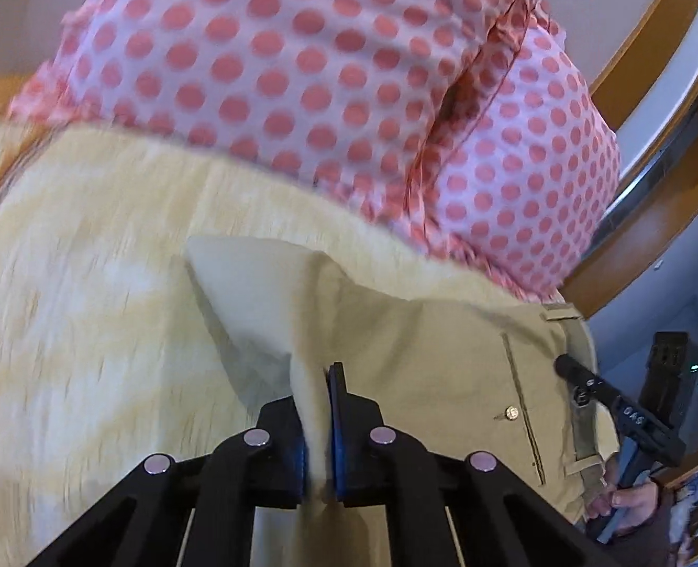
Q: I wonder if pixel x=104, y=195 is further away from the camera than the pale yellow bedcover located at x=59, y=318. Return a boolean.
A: True
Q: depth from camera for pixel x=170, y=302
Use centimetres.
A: Close to 17 cm.
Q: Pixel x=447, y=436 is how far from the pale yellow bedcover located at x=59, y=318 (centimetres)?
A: That's roughly 24 cm.
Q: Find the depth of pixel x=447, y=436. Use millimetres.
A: Roughly 186 mm.
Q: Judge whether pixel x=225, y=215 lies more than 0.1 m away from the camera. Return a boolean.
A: True
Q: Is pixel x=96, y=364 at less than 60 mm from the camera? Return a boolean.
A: False
